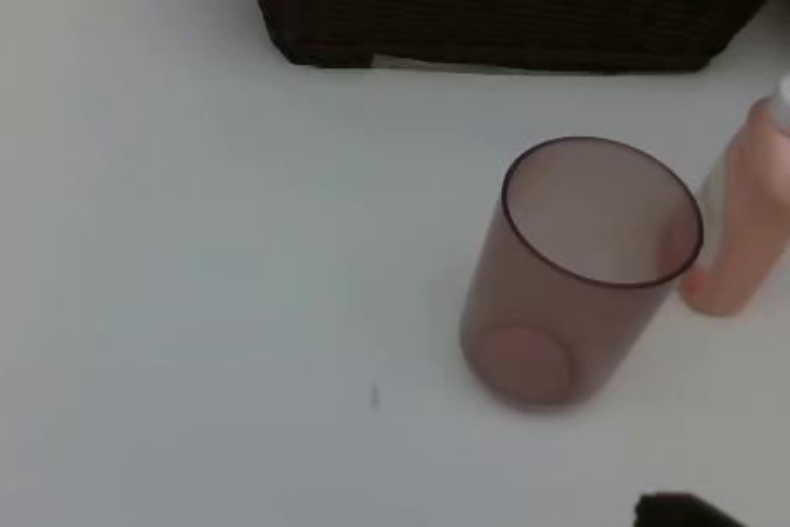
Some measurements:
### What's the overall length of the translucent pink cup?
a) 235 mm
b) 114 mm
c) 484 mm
b

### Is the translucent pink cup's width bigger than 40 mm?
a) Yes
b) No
a

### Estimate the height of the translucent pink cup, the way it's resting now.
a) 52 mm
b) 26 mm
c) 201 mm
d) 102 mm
d

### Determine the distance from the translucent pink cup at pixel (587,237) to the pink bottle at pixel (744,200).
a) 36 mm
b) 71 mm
b

